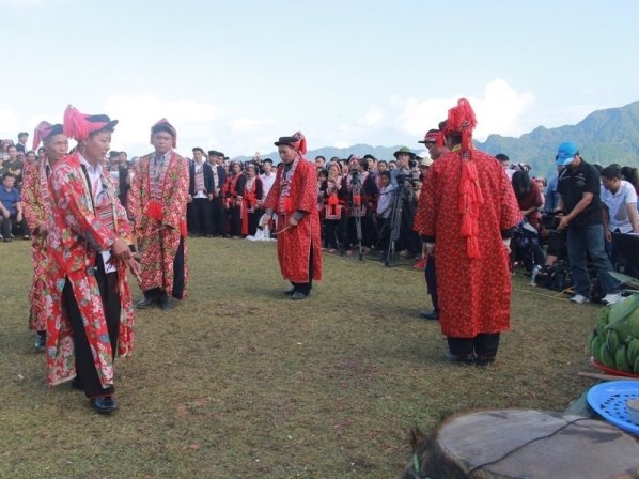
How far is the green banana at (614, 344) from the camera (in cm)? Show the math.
Opposite edges: (611, 330), (616, 353)
Physical size: about 11.4 cm
Size in pixels = sqrt((616 - 611)^2 + (353 - 330)^2) = 24 px
Focal length: about 630 px
Depth = focal length * physical size / size in pixels = 630 * 11.4 / 24 = 299.2 cm
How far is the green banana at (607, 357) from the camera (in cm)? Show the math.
Opposite edges: (606, 342), (606, 367)
Physical size: about 12.3 cm
Size in pixels = 367 - 342 = 25 px
Depth = focal length * physical size / size in pixels = 630 * 12.3 / 25 = 310.0 cm
